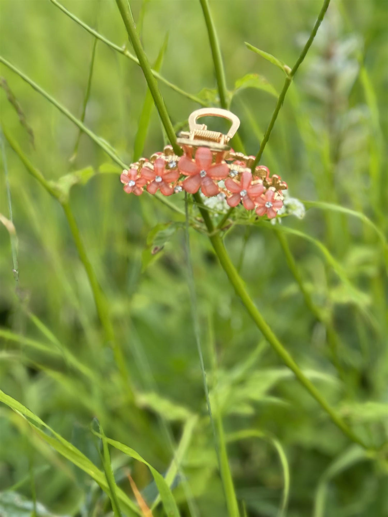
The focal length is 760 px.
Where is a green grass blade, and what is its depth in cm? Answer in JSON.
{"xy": [147, 108], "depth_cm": 45.7}
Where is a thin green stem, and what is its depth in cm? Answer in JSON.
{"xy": [266, 327], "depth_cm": 43.8}
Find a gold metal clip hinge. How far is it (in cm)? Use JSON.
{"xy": [207, 135], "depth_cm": 36.1}
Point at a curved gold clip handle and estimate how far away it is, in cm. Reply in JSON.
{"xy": [213, 114], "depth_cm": 37.6}
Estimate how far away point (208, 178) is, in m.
0.361
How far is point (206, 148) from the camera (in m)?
0.353
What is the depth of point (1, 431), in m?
0.562
